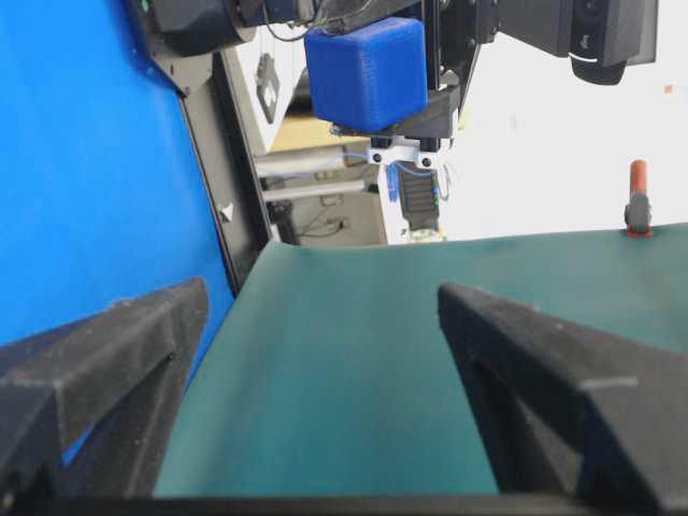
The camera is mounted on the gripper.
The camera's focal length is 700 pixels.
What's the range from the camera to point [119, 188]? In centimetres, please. 63.9 cm
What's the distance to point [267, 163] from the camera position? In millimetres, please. 2780 mm
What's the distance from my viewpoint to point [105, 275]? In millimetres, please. 610 mm
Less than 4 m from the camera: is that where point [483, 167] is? yes
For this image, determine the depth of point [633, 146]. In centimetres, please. 279.3 cm
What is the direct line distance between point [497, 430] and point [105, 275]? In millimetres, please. 534 mm
